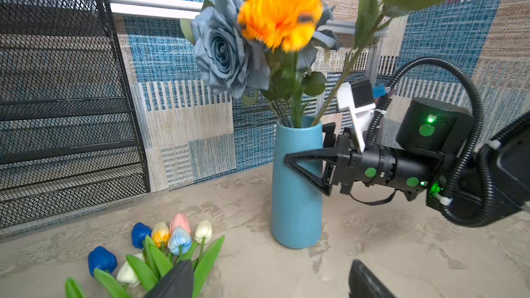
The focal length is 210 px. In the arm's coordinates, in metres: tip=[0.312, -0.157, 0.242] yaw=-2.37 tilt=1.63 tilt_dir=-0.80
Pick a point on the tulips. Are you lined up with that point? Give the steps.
Tulips: pixel (174, 237)
Spot straight below the gripper: below the image
Error right in the image ≈ -0.153 m
Error up in the image ≈ 0.201 m
Image right, in the arm's axes = (cos(yaw), sin(yaw)) = (cos(-2.37), sin(-2.37)) = (-0.717, -0.697)
Image up, in the arm's axes = (-sin(yaw), cos(yaw)) = (0.697, -0.717)
Move = error right × image right + error up × image up = -0.153 × (-0.717, -0.697) + 0.201 × (0.697, -0.717) = (0.250, -0.037) m
Goal = tip + move = (0.312, -0.157) + (0.250, -0.037) = (0.562, -0.194) m
Distance to move = √(0.250² + (-0.037)²) = 0.253 m
Lined up (within 0.02 m)? 0.253 ≥ 0.02, so no
